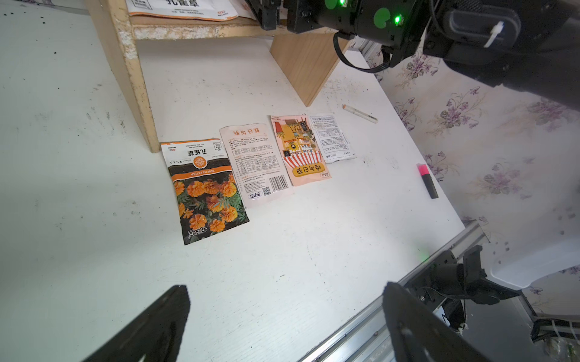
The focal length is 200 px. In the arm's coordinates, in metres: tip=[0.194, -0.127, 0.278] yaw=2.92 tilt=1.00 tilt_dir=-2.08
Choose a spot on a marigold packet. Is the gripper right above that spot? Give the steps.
Marigold packet: pixel (212, 211)
Where the gripper would land: (217, 289)
Gap right in the picture ≈ -0.026 m
Gap up in the picture ≈ 0.114 m
Picture right, in the arm's axes = (cos(yaw), sin(yaw)) = (cos(2.92), sin(2.92)) = (-0.976, 0.220)
Picture up, in the arm's axes = (-sin(yaw), cos(yaw)) = (-0.220, -0.976)
Move = gap right × picture right + gap up × picture up = -0.026 × (-0.976, 0.220) + 0.114 × (-0.220, -0.976) = (0.000, -0.117) m
Target = tip + move = (0.194, -0.127) + (0.000, -0.117) = (0.194, -0.244) m
Length of the move = √(0.000² + (-0.117)²) = 0.117 m
Lined up (within 0.02 m)? 0.117 ≥ 0.02, so no
